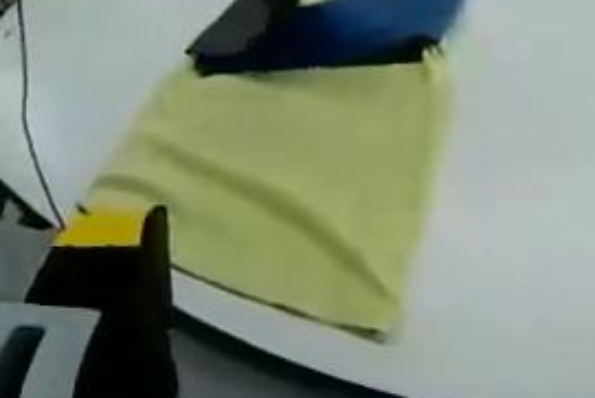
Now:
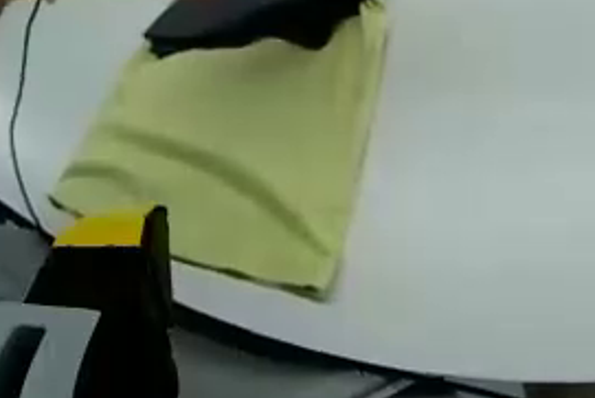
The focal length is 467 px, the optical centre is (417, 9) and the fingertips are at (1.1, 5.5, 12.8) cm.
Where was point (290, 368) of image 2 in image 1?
out of view
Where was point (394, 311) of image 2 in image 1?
[457, 356]
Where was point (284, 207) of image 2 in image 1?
[342, 247]
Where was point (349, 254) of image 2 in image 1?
[413, 298]
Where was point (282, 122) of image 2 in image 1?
[341, 161]
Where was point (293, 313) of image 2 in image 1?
[354, 353]
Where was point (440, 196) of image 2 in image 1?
[504, 250]
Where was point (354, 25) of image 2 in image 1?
[417, 71]
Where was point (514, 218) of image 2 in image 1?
[573, 274]
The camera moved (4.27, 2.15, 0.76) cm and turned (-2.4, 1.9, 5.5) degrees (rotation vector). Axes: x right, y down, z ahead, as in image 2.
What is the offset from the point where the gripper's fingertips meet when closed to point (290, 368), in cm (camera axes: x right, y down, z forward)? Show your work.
In image 1: out of view, so can't triangulate
Estimated depth ~ 19.0 cm
Right of the camera ~ -6.8 cm
Down from the camera ~ 19.4 cm
Offset = (right, down, depth) - fingertips = (-6.8, 19.4, 19.0) - (1.1, 5.5, 12.8) = (-7.9, 13.9, 6.2) cm
Is that point where the fingertips would close? no
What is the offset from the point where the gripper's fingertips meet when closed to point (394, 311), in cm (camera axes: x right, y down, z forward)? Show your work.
In image 1: (457, 356)
Lens distortion: too large to triangulate
Estimated depth ~ 19.7 cm
Right of the camera ~ -1.2 cm
Down from the camera ~ 15.0 cm
Offset = (right, down, depth) - fingertips = (-1.2, 15.0, 19.7) - (1.1, 5.5, 12.8) = (-2.3, 9.5, 6.9) cm
Is that point where the fingertips would close? no
